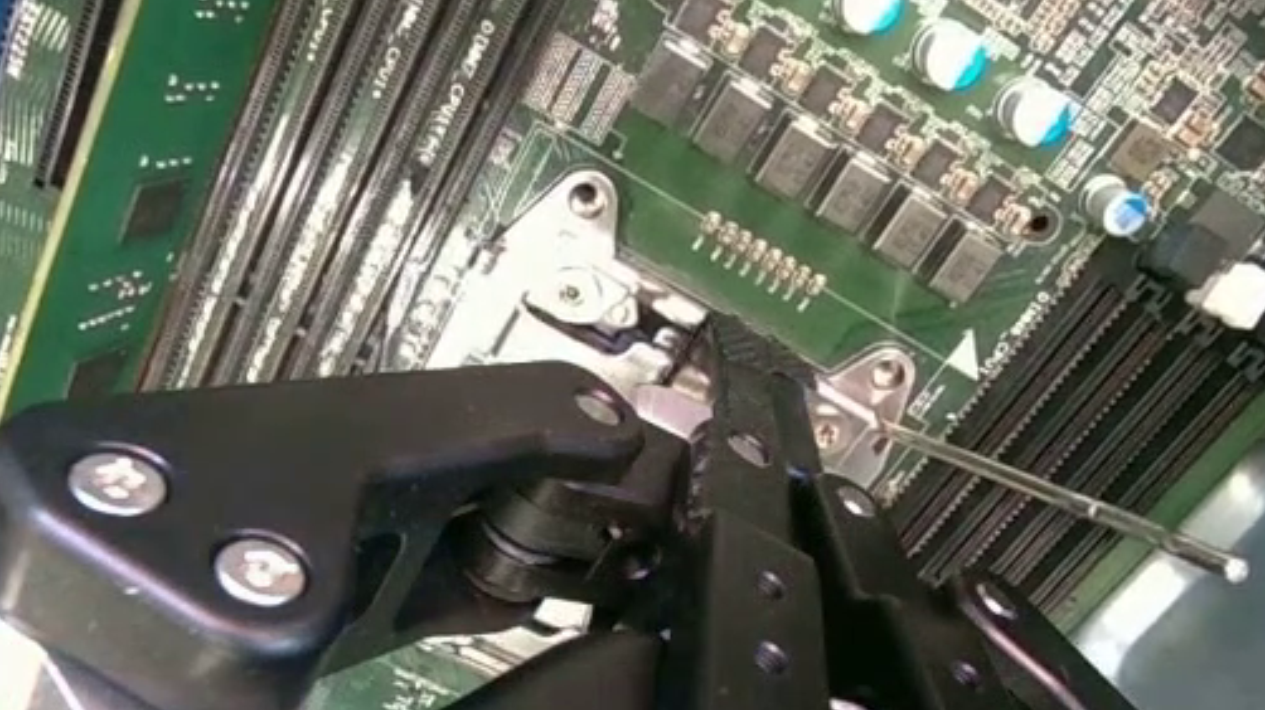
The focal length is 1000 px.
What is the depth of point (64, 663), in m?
0.07
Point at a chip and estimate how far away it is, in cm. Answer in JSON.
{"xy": [805, 147], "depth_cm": 14.1}
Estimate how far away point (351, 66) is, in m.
0.14
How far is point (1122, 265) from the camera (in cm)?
14.7
